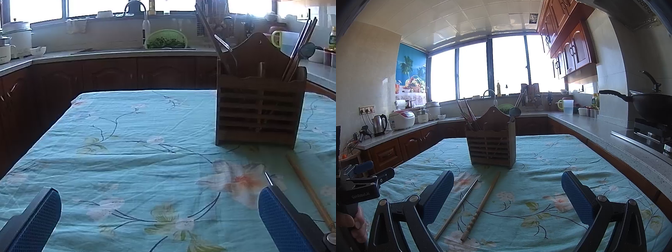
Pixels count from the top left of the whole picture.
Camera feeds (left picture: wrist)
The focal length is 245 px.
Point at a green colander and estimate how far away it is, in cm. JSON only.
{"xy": [167, 39], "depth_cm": 175.3}
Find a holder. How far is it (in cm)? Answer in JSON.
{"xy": [260, 104], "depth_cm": 37.7}
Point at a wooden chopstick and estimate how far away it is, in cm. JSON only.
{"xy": [310, 192], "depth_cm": 26.9}
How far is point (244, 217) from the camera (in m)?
0.247
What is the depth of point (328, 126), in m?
0.477
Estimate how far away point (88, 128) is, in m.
0.483
